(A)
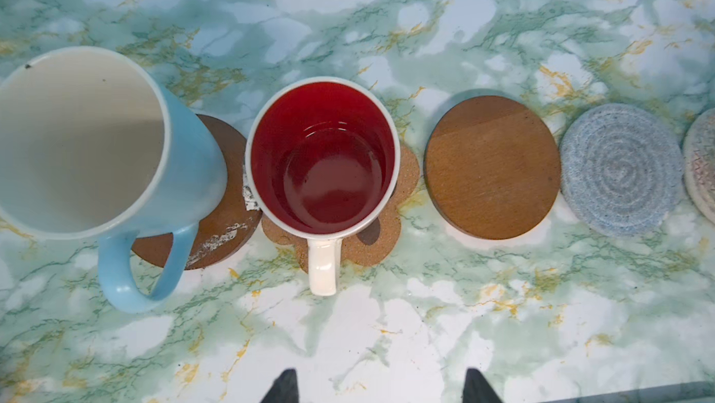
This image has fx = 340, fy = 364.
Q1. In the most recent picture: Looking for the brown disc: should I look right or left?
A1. right

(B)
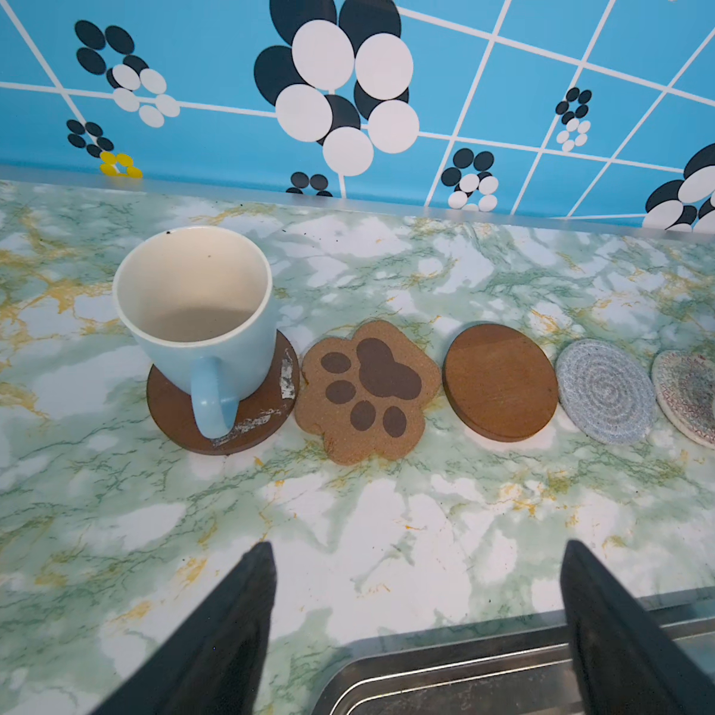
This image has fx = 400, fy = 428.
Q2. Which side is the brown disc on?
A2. right

